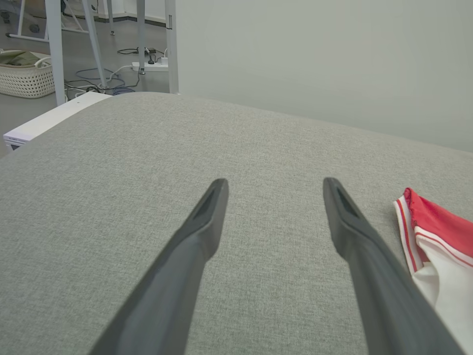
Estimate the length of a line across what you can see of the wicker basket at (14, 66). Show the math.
Actual span: about 19.8 cm
Endpoints: (11, 95), (16, 50)
Apparent span = sqrt((16 - 11)^2 + (95 - 50)^2) = 45 px
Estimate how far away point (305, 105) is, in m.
0.711
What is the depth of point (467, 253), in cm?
23.0
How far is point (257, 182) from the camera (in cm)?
28.4
